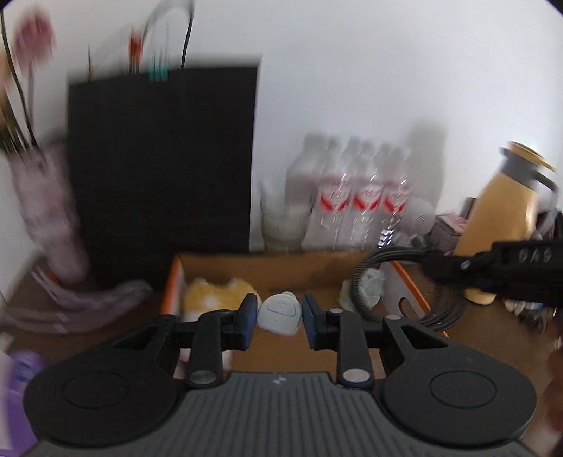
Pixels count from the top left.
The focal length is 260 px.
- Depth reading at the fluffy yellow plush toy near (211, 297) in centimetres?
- 31 centimetres
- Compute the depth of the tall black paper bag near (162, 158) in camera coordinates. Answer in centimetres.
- 29 centimetres
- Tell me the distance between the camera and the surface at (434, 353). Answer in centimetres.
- 6 centimetres
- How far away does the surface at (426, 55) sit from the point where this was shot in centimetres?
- 36 centimetres
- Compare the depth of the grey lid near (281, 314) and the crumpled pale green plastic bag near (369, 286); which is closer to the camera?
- the grey lid
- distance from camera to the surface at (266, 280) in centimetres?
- 39 centimetres
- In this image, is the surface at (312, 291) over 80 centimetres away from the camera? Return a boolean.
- false
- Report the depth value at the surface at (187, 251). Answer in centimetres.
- 36 centimetres
